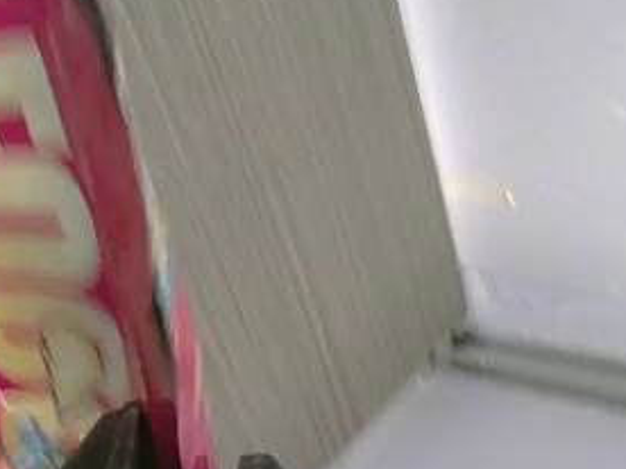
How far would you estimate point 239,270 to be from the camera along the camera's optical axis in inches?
21.56

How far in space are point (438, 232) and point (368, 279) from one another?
0.269ft

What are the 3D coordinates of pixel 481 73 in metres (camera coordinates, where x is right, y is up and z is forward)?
(0.105, 0.100, 0.651)

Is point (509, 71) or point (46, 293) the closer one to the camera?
point (46, 293)

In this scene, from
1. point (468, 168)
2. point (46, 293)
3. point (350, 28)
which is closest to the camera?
point (46, 293)

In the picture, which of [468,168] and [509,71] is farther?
[468,168]

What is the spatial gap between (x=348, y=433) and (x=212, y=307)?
0.536ft

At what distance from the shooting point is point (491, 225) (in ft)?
2.338

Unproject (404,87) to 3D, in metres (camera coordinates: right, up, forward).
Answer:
(0.056, 0.092, 0.647)

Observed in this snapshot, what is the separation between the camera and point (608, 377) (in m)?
0.701

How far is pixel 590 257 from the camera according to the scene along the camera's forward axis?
679 millimetres

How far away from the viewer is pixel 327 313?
0.614m

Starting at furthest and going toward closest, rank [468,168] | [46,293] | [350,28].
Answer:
[468,168]
[350,28]
[46,293]

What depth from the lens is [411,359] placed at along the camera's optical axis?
0.691 m

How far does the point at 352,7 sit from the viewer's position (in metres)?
0.599

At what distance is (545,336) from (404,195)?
16.8cm

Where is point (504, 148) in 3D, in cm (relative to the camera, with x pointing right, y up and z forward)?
(12.4, 5.5, 67.1)

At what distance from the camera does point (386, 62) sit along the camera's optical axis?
0.631 metres

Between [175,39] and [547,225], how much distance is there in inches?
12.13

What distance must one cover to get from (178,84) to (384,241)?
0.669 feet

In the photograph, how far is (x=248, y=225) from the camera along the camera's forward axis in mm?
550

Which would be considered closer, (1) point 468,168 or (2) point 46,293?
(2) point 46,293

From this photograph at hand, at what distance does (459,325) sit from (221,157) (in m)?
0.283
